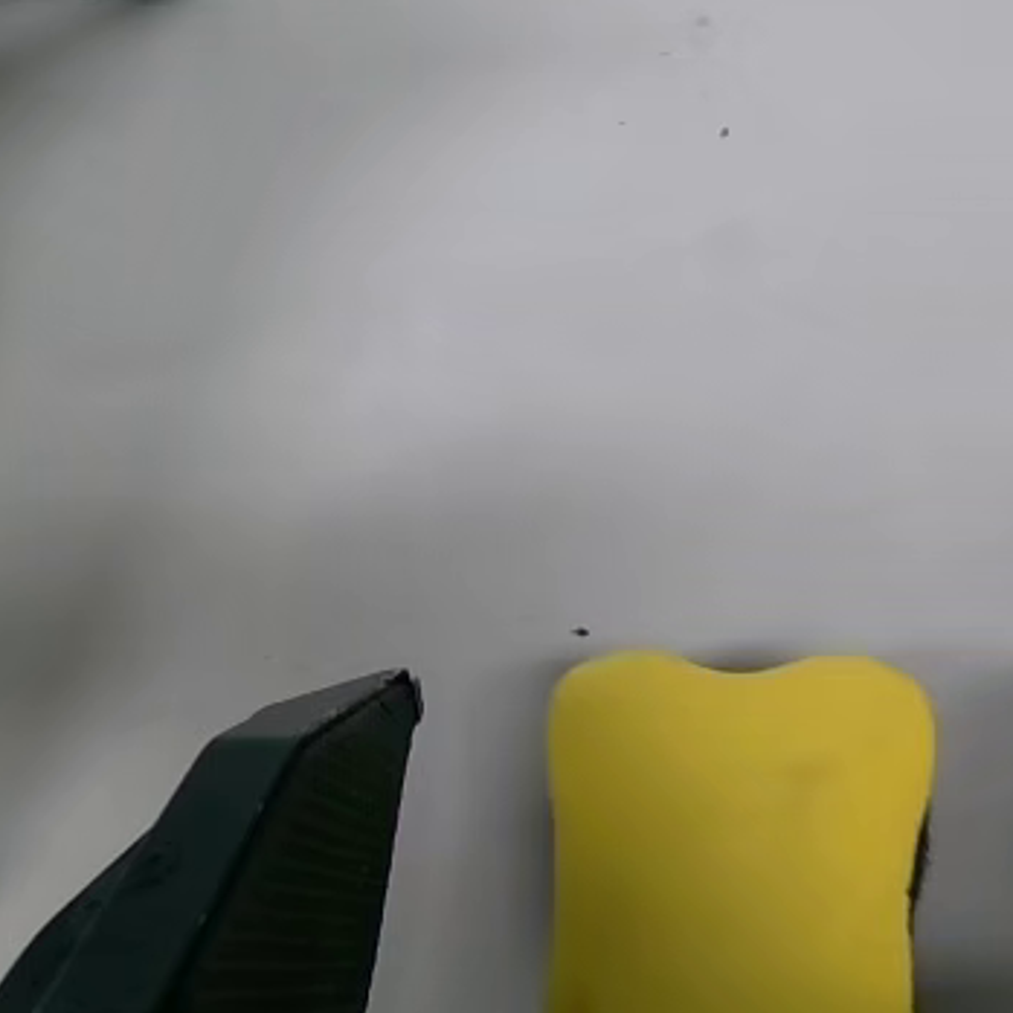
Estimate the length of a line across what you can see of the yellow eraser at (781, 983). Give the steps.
True size ≈ 2.8 cm
Edges: (550, 976), (913, 988)
Size in the image = √((913 - 550)² + (988 - 976)²) = 363 px
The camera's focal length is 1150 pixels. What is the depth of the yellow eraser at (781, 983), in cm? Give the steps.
Distance = focal length · true size / size in the image = 1150 · 2.8 / 363 = 8.9 cm
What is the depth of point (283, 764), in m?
0.07
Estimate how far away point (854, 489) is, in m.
0.13
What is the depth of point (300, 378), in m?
0.13
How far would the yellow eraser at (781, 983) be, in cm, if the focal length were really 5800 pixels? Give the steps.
Distance = focal length · true size / size in the image = 5800 · 2.8 / 363 = 44.7 cm
